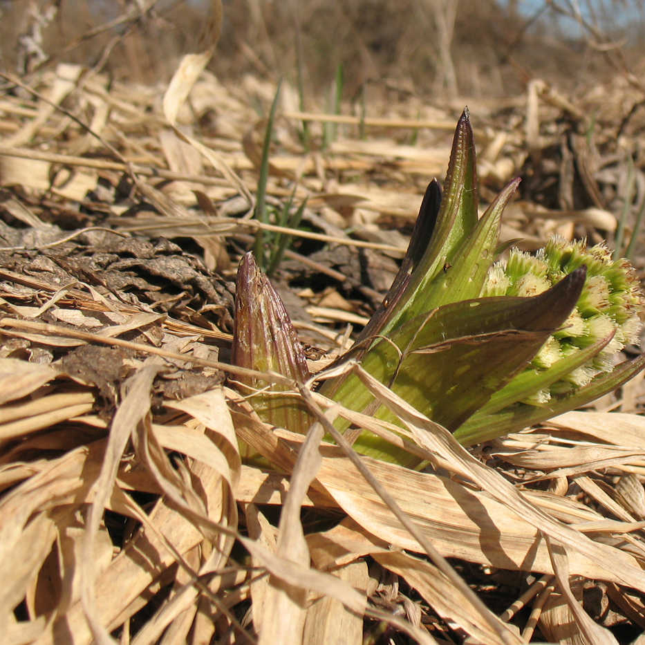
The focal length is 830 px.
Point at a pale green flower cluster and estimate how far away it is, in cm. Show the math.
Location: (587, 316)
Edges: (546, 246), (604, 372)
Size in the image = √((604 - 546)² + (372 - 246)²) = 139 px
True size ≈ 4.2 cm
Depth = focal length × true size / size in the image = 830 × 4.2 / 139 = 25.1 cm
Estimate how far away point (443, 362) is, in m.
0.251
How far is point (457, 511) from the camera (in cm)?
25.1
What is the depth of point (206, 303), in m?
0.323
